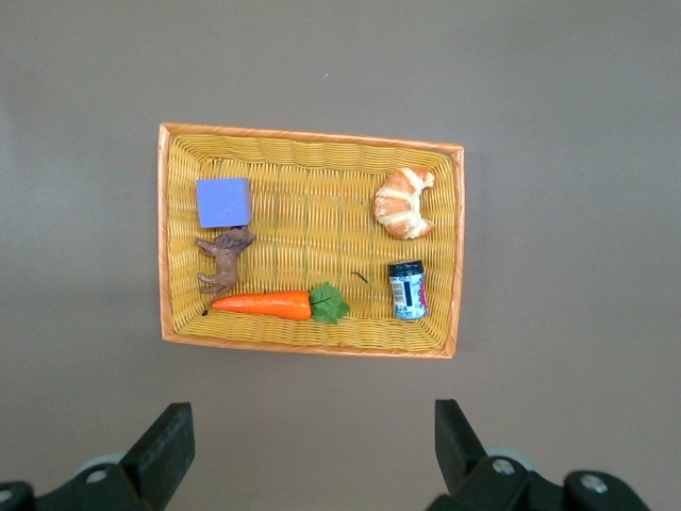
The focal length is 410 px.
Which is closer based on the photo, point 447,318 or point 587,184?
point 447,318

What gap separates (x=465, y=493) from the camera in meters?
0.091

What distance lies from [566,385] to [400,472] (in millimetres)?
283

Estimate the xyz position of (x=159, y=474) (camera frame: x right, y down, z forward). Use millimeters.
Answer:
(-54, 64, 120)

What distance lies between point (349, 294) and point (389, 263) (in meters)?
0.073

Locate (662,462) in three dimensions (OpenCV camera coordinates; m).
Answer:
(0.492, 0.317, 0.630)

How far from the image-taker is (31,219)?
576 mm

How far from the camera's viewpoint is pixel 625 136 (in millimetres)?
595

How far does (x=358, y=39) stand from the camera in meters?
0.575

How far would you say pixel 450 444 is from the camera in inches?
4.97

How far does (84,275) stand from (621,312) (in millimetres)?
791

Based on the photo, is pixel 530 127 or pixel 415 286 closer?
pixel 415 286

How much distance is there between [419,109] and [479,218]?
0.179 m

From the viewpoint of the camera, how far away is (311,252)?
590 millimetres

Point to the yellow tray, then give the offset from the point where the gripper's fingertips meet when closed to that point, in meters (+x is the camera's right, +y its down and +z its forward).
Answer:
[311, 149], offset (-0.030, -0.198, 0.364)

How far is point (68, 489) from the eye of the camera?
0.099m

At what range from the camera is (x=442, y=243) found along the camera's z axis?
561 millimetres

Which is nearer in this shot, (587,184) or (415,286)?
(415,286)
